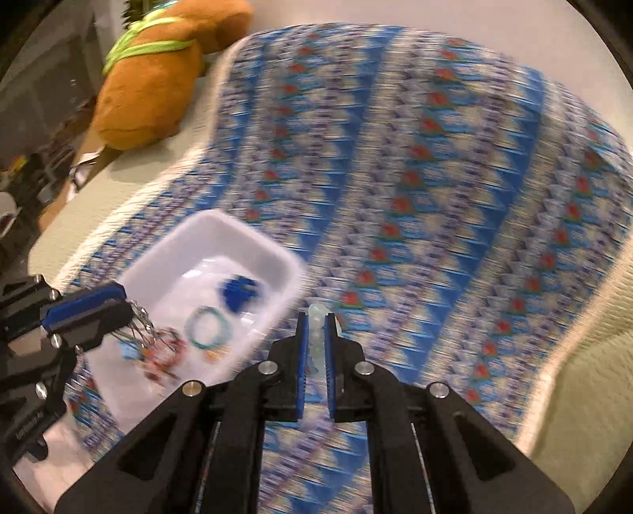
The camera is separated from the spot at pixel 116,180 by 0.367 m.
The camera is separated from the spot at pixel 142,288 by 0.289 m.
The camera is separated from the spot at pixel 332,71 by 0.259 m.
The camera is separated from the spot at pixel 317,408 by 0.235 m.
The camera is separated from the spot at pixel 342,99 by 0.271 m.
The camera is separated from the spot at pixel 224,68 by 0.352 m.
